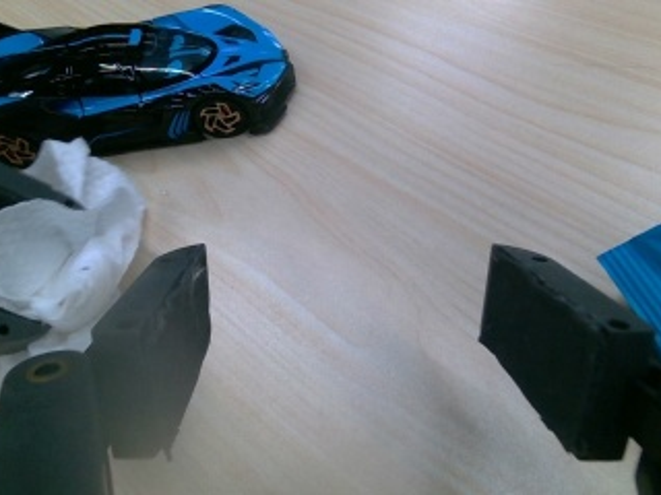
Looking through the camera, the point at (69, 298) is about 12.8 cm away.
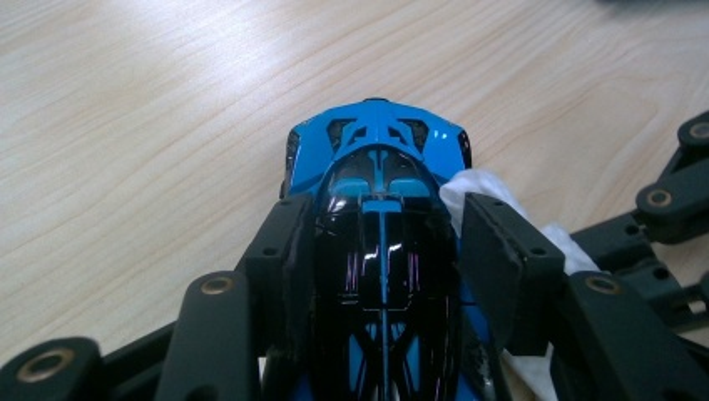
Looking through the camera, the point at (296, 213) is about 8.5 cm away.
